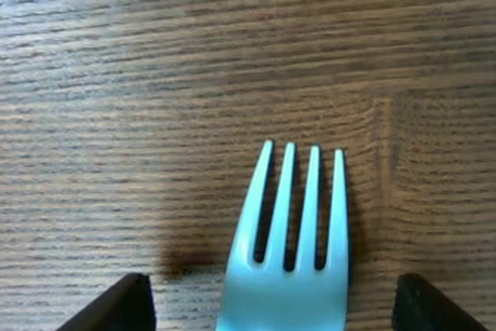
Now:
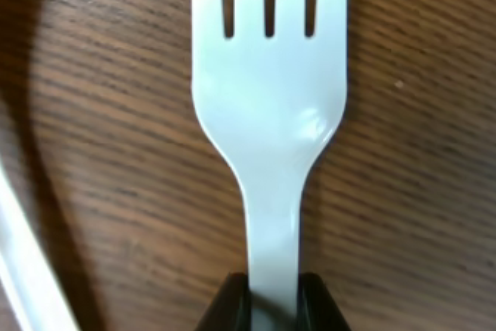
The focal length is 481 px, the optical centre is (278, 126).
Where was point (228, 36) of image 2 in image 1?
moved
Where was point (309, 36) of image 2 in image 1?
moved
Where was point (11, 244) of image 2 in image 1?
out of view
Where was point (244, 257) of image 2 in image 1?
out of view
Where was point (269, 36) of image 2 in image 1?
moved
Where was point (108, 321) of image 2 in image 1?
out of view
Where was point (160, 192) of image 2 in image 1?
out of view
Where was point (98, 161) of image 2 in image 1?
out of view
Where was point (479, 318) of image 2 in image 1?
out of view
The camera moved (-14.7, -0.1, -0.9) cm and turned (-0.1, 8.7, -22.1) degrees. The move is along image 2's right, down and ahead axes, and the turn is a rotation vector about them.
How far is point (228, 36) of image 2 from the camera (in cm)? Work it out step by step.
Match in image 1: it moved, so can't triangulate
Depth ≈ 9.3 cm
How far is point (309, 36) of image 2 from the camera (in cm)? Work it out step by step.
Match in image 1: it moved, so can't triangulate
Depth ≈ 9.4 cm
